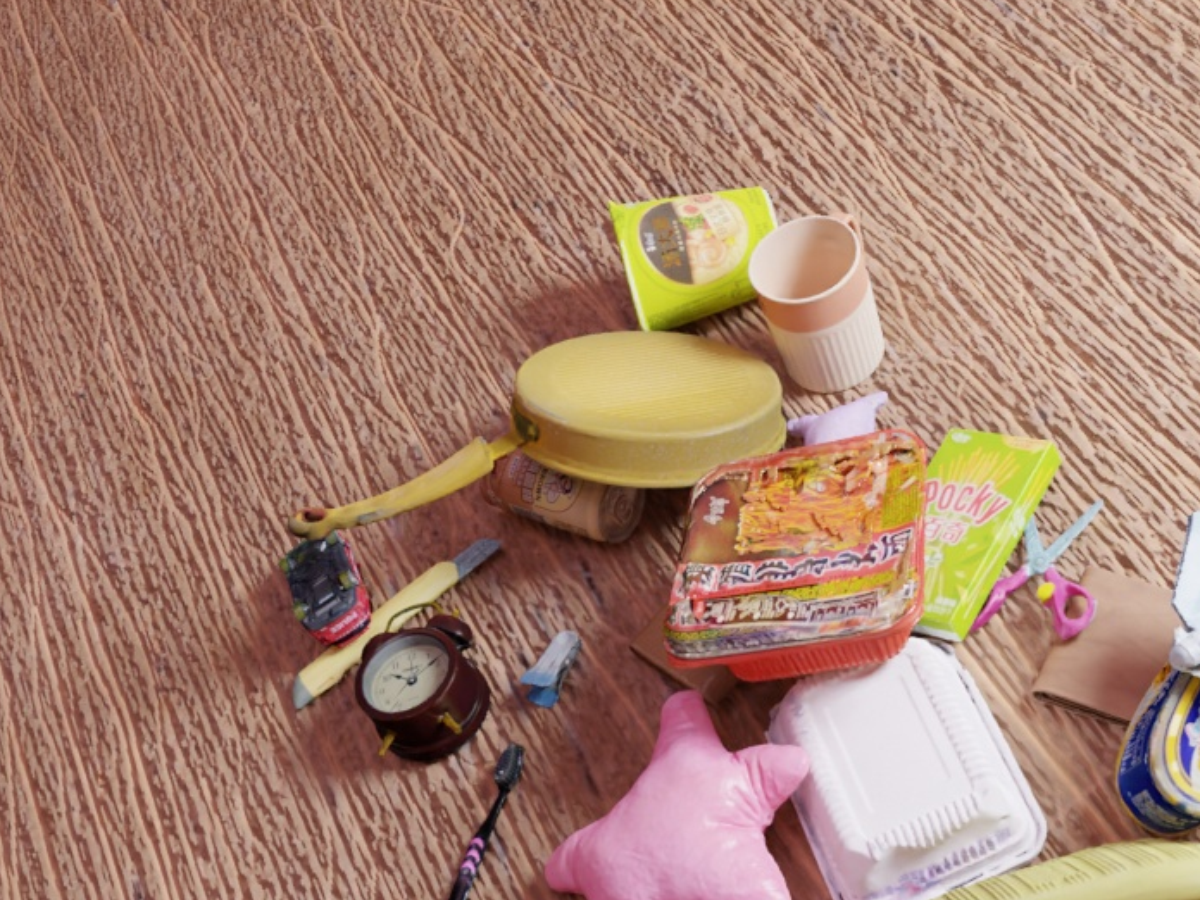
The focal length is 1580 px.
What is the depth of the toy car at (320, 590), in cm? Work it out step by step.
Edge pixels: (305, 540), (347, 640)
Physical span ≈ 8.0 cm
Span in the image = √((347 − 305)² + (640 − 540)²) = 108 px
Depth = focal length × physical span / span in the image = 1580 × 8.0 / 108 = 117.0 cm
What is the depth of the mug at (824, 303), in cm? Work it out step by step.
Edge pixels: (796, 218), (843, 391)
Physical span ≈ 13.3 cm
Span in the image = √((843 − 796)² + (391 − 218)²) = 179 px
Depth = focal length × physical span / span in the image = 1580 × 13.3 / 179 = 117.4 cm
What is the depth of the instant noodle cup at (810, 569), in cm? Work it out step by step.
Edge pixels: (676, 564), (925, 564)
Physical span ≈ 15.7 cm
Span in the image = 925 − 676 = 249 px
Depth = focal length × physical span / span in the image = 1580 × 15.7 / 249 = 99.6 cm
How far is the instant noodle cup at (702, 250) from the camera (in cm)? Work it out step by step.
Edge pixels: (613, 224), (776, 224)
Physical span ≈ 12.7 cm
Span in the image = 776 − 613 = 163 px
Depth = focal length × physical span / span in the image = 1580 × 12.7 / 163 = 123.1 cm
